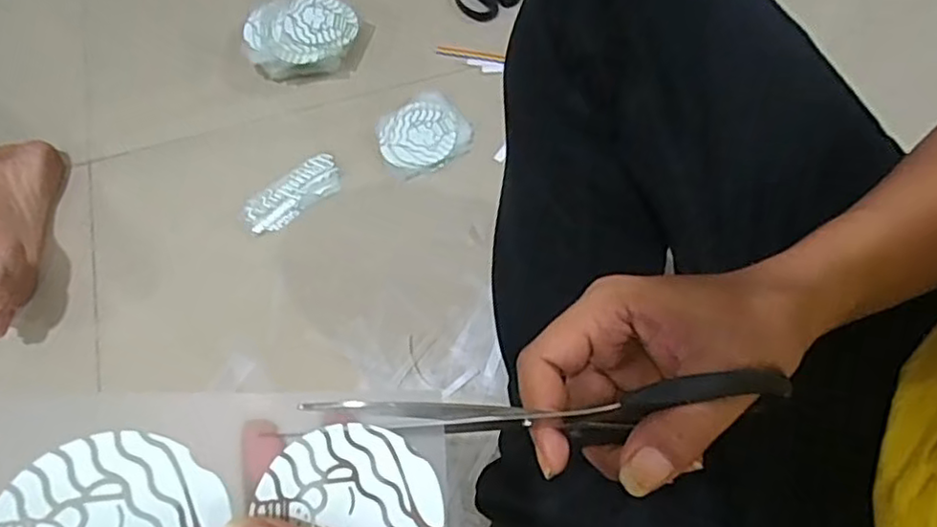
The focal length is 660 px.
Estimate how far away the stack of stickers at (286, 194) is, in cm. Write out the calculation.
Edges: (246, 227), (337, 165)
Actual span ≈ 11.4 cm
Apparent span = √((337 - 246)² + (227 - 165)²) = 110 px
Depth = focal length × actual span / apparent span = 660 × 11.4 / 110 = 68.4 cm
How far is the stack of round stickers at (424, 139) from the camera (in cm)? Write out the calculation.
Edges: (383, 159), (461, 113)
Actual span ≈ 9.8 cm
Apparent span = √((461 - 383)² + (159 - 113)²) = 91 px
Depth = focal length × actual span / apparent span = 660 × 9.8 / 91 = 71.1 cm
